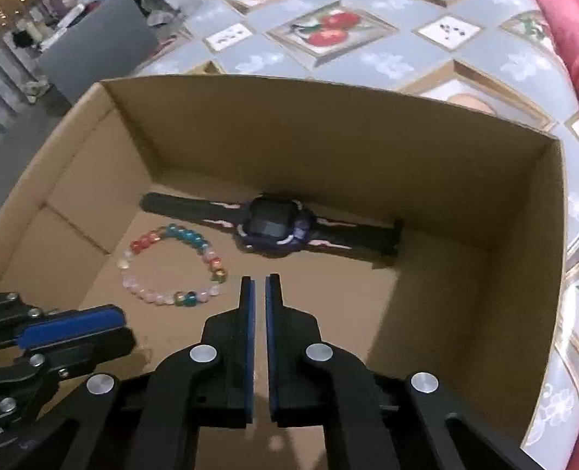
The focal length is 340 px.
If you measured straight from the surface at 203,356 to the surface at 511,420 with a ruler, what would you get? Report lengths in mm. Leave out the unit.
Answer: 96
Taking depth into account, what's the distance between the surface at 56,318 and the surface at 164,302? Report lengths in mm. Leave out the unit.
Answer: 105
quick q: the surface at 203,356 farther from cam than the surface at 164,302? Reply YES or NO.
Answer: NO.
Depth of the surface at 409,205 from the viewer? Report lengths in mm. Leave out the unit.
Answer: 188
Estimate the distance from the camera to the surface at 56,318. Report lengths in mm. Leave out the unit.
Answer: 133
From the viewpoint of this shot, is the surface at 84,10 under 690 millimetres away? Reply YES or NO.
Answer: NO.
